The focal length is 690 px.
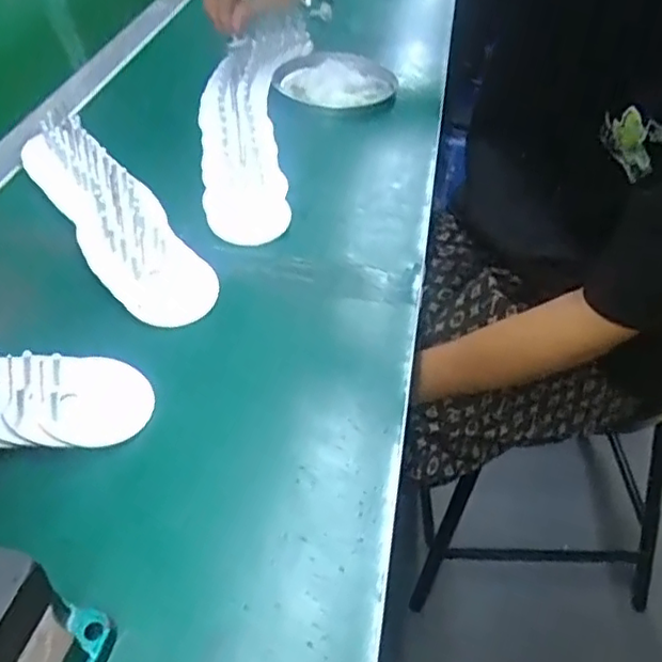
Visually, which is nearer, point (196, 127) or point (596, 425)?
point (196, 127)

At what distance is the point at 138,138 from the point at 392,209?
0.759ft

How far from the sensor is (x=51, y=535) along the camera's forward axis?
33.2cm

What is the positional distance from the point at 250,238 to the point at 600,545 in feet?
3.294

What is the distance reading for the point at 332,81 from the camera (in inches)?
28.06

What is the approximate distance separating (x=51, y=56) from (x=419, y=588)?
129.9cm

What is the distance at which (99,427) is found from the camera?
371 millimetres

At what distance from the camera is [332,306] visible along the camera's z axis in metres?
0.470

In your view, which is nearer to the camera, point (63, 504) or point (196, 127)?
point (63, 504)

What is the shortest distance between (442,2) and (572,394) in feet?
1.833

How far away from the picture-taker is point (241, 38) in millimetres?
681

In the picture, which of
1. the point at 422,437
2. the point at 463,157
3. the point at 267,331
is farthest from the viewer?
the point at 463,157

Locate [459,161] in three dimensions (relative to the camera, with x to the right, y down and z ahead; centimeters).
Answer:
(15.2, -19.9, 80.7)

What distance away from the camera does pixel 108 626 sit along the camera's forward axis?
293 mm

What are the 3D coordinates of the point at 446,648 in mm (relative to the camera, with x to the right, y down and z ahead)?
(199, 546, 1178)

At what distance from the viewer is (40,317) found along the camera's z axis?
438 millimetres

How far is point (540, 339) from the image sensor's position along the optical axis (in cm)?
59.7

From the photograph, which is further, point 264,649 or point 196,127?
point 196,127

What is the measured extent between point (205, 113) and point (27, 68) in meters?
1.094

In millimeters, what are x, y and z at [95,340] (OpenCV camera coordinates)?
(-146, 6, 425)

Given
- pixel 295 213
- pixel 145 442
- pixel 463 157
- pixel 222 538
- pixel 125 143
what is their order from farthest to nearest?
pixel 463 157 > pixel 125 143 > pixel 295 213 > pixel 145 442 > pixel 222 538

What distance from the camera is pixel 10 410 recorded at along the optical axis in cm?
36.5

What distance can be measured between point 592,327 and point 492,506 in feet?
2.419
